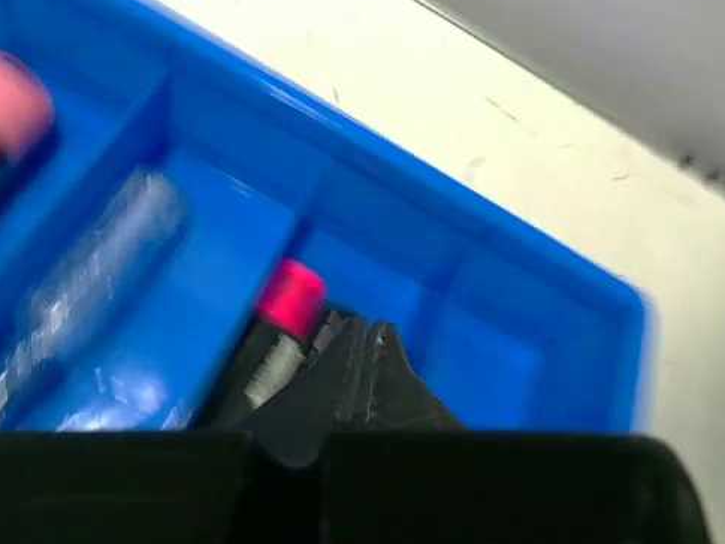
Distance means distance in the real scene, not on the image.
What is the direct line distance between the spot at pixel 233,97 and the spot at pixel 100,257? Roughly 91 mm
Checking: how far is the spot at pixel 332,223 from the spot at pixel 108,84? Roughly 130 mm
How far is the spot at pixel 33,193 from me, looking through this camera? Roughly 282 mm
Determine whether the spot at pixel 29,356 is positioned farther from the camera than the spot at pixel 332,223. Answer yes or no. No
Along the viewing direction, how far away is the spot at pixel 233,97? Roughly 267 mm
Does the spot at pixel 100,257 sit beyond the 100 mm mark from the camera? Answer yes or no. Yes
